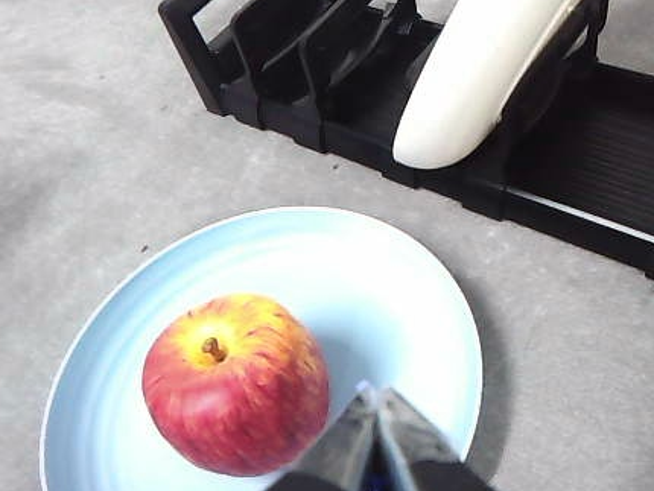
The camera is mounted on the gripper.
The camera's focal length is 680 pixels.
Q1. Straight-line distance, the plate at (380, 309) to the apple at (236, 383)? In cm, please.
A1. 10.7 cm.

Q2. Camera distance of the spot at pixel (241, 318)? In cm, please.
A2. 26.8 cm.

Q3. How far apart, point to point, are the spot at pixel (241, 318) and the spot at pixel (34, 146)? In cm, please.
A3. 29.0 cm.

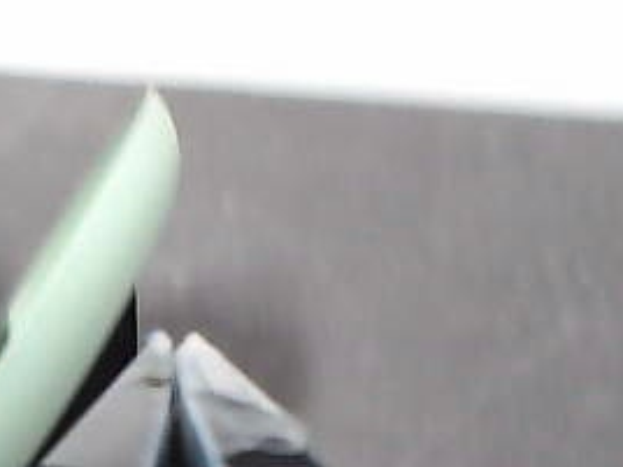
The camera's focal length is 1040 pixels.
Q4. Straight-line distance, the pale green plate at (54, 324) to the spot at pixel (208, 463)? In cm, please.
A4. 20.6 cm.

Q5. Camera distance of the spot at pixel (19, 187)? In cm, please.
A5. 65.7 cm.

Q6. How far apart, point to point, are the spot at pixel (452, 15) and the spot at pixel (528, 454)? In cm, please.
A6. 39.2 cm.

